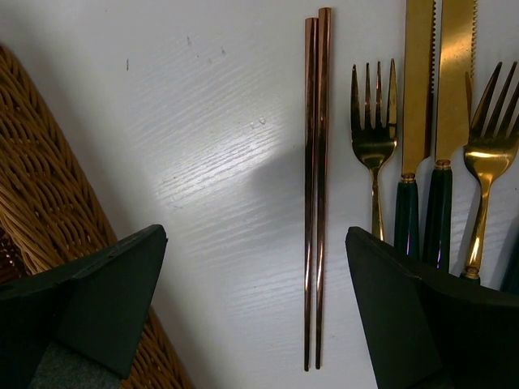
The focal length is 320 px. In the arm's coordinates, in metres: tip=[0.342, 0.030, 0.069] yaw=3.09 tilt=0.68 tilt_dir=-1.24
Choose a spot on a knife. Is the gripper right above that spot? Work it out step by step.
Knife: at (458, 12)
Going straight down, the gripper lands at: (283, 201)
Gap right in the image ≈ 0.085 m
Gap up in the image ≈ 0.102 m
Image right, in the arm's axes = (cos(yaw), sin(yaw)) = (cos(3.09), sin(3.09)) = (-0.999, 0.052)
Image up, in the arm's axes = (-sin(yaw), cos(yaw)) = (-0.052, -0.999)
Move = gap right × image right + gap up × image up = 0.085 × (-0.999, 0.052) + 0.102 × (-0.052, -0.999) = (-0.090, -0.097) m
New position = tip + move = (0.342, 0.030) + (-0.090, -0.097) = (0.252, -0.067) m
Length of the move = √((-0.090)² + (-0.097)²) = 0.132 m
Lined up (within 0.02 m)? 0.132 ≥ 0.02, so no
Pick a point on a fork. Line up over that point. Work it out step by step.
Fork: at (374, 143)
Going straight down, the gripper lands at: (283, 201)
Gap right in the image ≈ 0.051 m
Gap up in the image ≈ 0.038 m
Image right, in the arm's axes = (cos(yaw), sin(yaw)) = (cos(3.09), sin(3.09)) = (-0.999, 0.052)
Image up, in the arm's axes = (-sin(yaw), cos(yaw)) = (-0.052, -0.999)
Move = gap right × image right + gap up × image up = 0.051 × (-0.999, 0.052) + 0.038 × (-0.052, -0.999) = (-0.053, -0.035) m
New position = tip + move = (0.342, 0.030) + (-0.053, -0.035) = (0.289, -0.005) m
Length of the move = √((-0.053)² + (-0.035)²) = 0.064 m
Lined up to begin with (within 0.02 m)? 0.064 ≥ 0.02, so no
